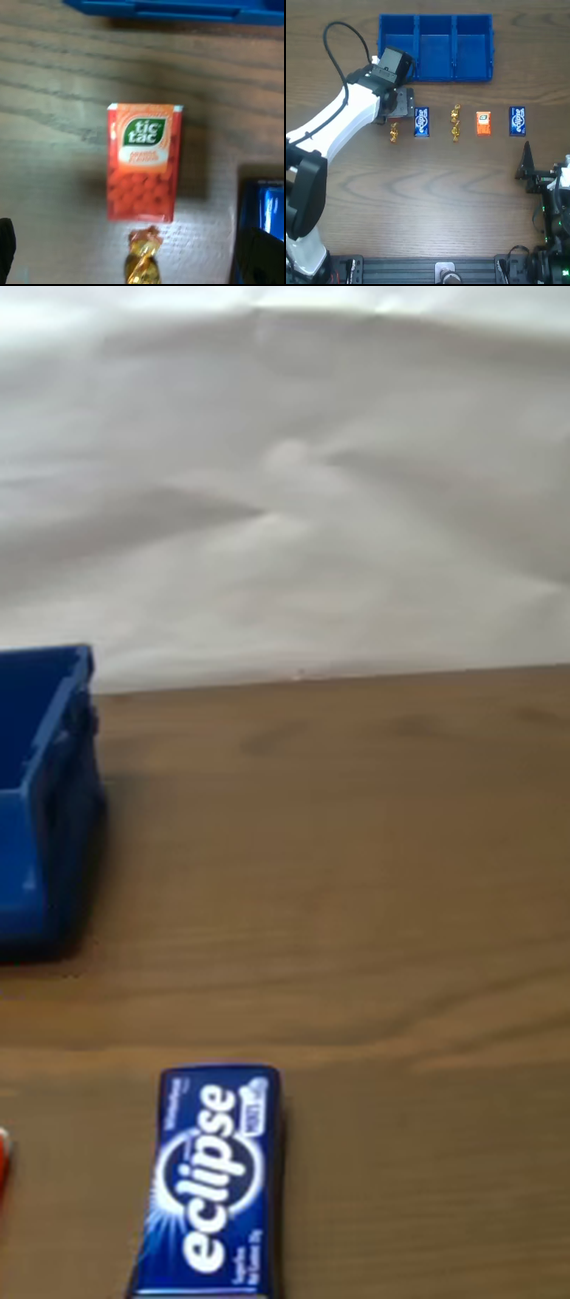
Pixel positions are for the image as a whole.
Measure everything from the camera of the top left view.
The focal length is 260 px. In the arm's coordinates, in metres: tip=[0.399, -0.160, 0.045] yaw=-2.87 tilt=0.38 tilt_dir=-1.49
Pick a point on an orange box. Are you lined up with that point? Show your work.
Orange box: pixel (144, 161)
Spot straight below the gripper: (119, 201)
Offset right in the picture ≈ 0.012 m
Offset up in the picture ≈ 0.024 m
Picture right, in the arm's axes = (cos(yaw), sin(yaw)) = (cos(-2.87), sin(-2.87)) = (-0.963, -0.268)
Picture up, in the arm's axes = (-sin(yaw), cos(yaw)) = (0.268, -0.963)
Move = offset right × picture right + offset up × picture up = 0.012 × (-0.963, -0.268) + 0.024 × (0.268, -0.963) = (-0.005, -0.026) m
New position = tip + move = (0.399, -0.160) + (-0.005, -0.026) = (0.394, -0.186) m
Length of the move = √((-0.005)² + (-0.026)²) = 0.026 m
Lined up (within 0.02 m)? 0.026 ≥ 0.02, so no
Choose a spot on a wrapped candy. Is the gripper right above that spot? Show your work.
Wrapped candy: pixel (142, 256)
Spot straight below the gripper: (119, 201)
Offset right in the picture ≈ 0.014 m
Offset up in the picture ≈ -0.037 m
Picture right, in the arm's axes = (cos(yaw), sin(yaw)) = (cos(-2.87), sin(-2.87)) = (-0.963, -0.268)
Picture up, in the arm's axes = (-sin(yaw), cos(yaw)) = (0.268, -0.963)
Move = offset right × picture right + offset up × picture up = 0.014 × (-0.963, -0.268) + (-0.037) × (0.268, -0.963) = (-0.023, 0.032) m
New position = tip + move = (0.399, -0.160) + (-0.023, 0.032) = (0.376, -0.128) m
Length of the move = √((-0.023)² + 0.032²) = 0.039 m
Lined up (within 0.02 m)? 0.039 ≥ 0.02, so no
